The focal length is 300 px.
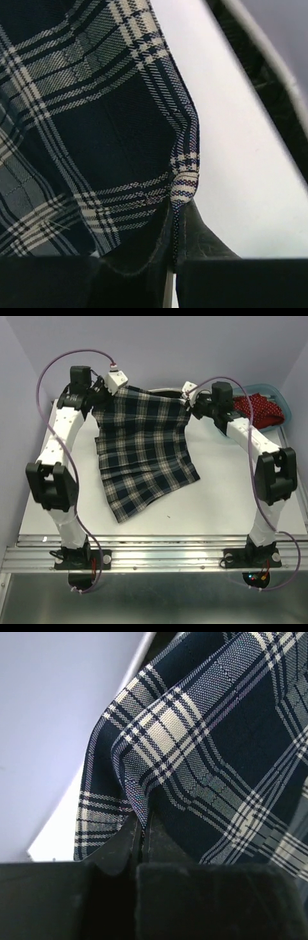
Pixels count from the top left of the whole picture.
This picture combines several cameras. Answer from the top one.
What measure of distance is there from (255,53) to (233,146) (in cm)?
15.6

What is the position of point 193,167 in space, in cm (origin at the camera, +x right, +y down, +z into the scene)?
(1.9, 0.7, 14.6)

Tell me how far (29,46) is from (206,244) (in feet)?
0.511

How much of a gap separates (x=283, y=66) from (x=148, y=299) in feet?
1.391

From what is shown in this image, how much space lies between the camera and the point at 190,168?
0.146 meters

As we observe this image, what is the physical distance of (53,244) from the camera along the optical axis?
0.829 ft

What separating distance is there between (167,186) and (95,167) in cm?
4.7

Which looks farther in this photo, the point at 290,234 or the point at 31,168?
the point at 290,234

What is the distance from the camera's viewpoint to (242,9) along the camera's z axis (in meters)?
0.414

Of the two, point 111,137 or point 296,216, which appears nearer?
point 111,137

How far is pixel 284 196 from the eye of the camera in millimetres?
361

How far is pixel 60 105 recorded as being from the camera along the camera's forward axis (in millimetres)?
184

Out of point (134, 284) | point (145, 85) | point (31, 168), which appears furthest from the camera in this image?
point (31, 168)

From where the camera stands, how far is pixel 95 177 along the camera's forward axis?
183mm

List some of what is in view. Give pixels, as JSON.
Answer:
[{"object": "skirt", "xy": [59, 133]}]

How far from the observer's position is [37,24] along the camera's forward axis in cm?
17.5

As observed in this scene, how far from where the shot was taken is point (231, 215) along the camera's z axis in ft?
1.088

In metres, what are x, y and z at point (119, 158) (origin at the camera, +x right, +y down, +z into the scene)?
(-0.019, 0.003, 0.174)
